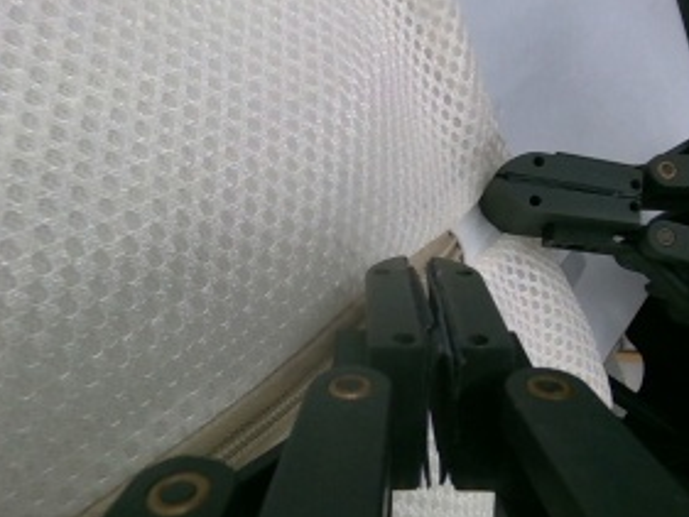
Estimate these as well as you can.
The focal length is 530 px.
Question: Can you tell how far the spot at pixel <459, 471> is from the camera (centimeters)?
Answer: 7.7

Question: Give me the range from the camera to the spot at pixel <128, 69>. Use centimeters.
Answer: 9.6

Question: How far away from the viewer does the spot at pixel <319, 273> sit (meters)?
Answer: 0.112

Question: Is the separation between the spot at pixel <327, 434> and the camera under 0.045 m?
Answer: no

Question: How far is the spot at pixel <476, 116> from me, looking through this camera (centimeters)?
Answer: 14.6

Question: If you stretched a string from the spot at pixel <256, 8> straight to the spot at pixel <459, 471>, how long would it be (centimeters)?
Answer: 9.8

